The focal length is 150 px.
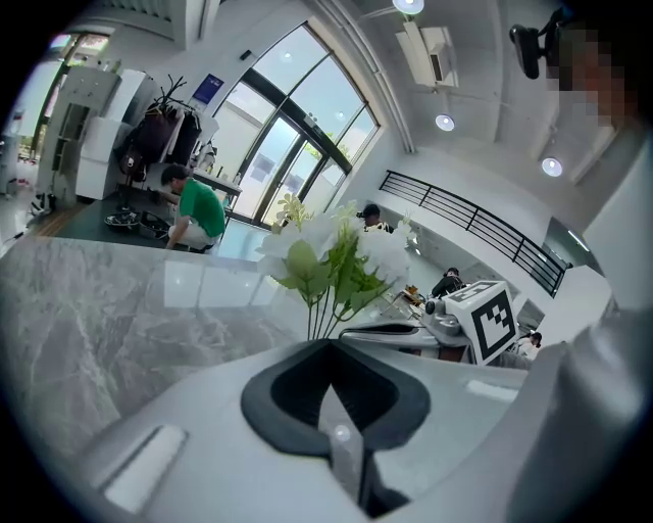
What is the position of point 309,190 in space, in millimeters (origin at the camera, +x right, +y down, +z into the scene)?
(-464, -1859, 3621)

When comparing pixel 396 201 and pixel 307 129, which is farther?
pixel 396 201

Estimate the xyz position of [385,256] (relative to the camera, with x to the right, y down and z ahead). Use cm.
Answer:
(4.6, -0.7, 12.1)

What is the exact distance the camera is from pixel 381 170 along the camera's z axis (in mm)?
4328

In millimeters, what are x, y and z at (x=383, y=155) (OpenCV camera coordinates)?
(1681, -3354, 4024)

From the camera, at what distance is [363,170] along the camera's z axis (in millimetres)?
3952

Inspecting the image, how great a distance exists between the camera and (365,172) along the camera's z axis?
4.034 meters

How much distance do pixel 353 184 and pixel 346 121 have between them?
5.553 feet

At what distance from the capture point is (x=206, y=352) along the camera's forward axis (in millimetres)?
195

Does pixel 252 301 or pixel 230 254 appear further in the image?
pixel 230 254

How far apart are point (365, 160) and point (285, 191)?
7.974 feet

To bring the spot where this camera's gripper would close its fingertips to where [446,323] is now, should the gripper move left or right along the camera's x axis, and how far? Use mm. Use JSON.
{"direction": "right", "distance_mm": 120}

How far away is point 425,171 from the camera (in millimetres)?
3767

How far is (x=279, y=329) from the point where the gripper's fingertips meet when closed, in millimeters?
280

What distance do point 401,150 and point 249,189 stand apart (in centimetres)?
494.3

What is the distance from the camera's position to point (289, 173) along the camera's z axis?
3.119 meters

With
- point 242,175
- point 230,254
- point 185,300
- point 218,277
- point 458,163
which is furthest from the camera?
point 458,163

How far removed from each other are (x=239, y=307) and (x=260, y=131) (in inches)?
133.86

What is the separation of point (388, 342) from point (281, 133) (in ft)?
12.346

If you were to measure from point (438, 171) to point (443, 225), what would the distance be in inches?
67.84

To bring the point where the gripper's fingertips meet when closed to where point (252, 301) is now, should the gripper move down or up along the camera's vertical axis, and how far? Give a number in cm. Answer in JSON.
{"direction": "down", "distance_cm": 4.2}

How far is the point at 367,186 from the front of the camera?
4.410 metres

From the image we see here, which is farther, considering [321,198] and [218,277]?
[321,198]

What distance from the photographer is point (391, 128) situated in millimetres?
3520

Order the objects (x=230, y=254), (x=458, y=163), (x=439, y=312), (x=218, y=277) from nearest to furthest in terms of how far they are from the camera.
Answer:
(x=439, y=312), (x=218, y=277), (x=230, y=254), (x=458, y=163)

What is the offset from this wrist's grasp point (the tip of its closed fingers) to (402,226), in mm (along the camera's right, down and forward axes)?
(66, -92, 32)

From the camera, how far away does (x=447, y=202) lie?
337.2cm
